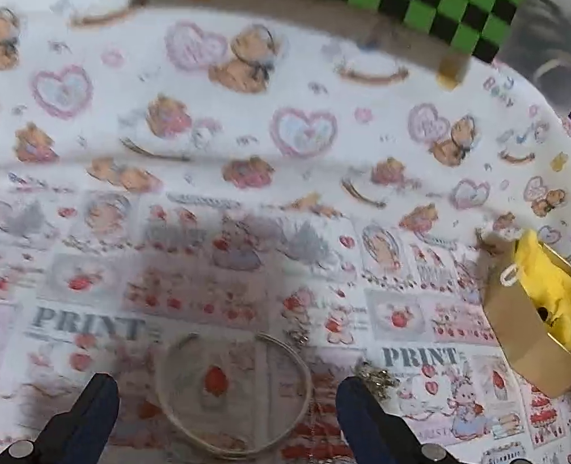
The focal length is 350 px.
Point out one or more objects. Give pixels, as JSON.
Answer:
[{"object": "thin silver bangle", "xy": [168, 408]}]

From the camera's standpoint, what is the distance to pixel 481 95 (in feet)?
0.576

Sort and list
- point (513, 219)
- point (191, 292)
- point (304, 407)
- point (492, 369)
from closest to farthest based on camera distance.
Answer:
1. point (304, 407)
2. point (191, 292)
3. point (492, 369)
4. point (513, 219)

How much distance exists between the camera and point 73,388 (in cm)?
11.1

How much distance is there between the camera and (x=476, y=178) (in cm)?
21.9

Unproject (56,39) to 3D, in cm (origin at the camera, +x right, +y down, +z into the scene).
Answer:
(-10.6, -10.3, 12.7)

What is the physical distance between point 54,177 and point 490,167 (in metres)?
0.293

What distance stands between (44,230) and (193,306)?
10.3cm

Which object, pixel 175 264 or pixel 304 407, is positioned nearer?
pixel 304 407

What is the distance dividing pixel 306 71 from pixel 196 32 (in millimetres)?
56

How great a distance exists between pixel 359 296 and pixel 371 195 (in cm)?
7.1

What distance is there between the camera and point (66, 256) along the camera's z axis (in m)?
0.158

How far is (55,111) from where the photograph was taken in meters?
0.154

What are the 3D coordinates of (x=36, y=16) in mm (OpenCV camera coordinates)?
(-113, -116, 115)

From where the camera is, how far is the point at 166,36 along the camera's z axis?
14.1cm

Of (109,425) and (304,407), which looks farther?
(304,407)

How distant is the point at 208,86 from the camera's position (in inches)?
6.40

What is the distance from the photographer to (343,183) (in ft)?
0.721
